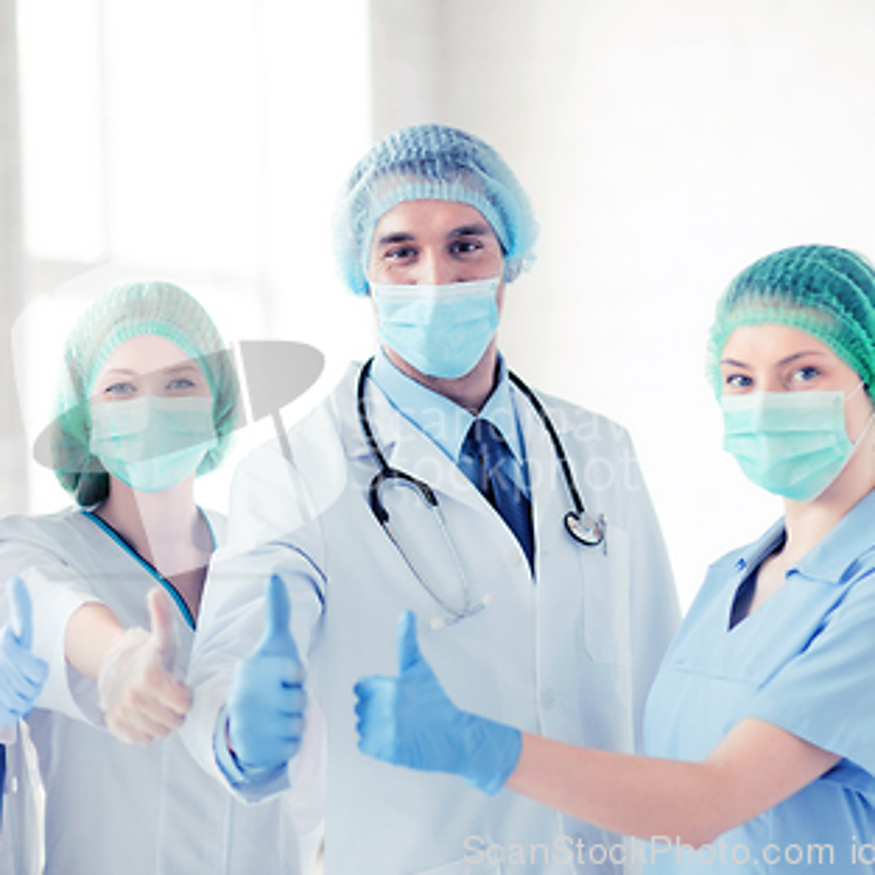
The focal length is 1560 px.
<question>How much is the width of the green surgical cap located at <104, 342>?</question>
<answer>0.22m</answer>
